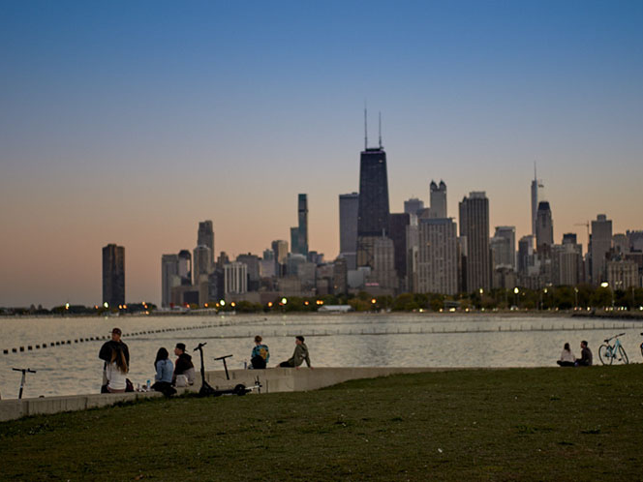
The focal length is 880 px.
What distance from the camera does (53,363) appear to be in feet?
226

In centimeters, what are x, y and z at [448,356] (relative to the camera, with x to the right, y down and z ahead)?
(970, 881, 6646)

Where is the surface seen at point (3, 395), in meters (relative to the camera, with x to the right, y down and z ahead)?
(-14.70, 7.14, 40.74)

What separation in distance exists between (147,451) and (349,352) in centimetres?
6493

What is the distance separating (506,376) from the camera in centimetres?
2547

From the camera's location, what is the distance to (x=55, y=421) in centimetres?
1782

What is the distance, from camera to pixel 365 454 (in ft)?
42.3

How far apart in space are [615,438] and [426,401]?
6169mm

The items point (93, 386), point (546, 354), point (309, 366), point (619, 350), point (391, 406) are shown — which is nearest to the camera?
point (391, 406)

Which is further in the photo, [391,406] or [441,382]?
[441,382]

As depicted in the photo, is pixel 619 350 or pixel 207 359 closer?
pixel 619 350

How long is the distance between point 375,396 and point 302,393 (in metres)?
3.19

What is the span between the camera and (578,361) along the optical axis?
107 feet

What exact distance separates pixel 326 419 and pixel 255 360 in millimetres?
11400

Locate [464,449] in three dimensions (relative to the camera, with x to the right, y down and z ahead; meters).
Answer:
(2.09, 3.06, 12.78)

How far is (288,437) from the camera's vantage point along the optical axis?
1463cm

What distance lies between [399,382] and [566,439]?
13.5 m

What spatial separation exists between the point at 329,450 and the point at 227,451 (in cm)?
164

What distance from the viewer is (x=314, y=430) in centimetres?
1532

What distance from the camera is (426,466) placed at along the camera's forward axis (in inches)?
465

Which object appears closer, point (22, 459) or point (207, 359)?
point (22, 459)

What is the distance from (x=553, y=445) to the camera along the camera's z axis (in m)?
12.7

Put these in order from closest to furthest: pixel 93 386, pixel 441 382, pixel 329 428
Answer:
pixel 329 428 → pixel 441 382 → pixel 93 386
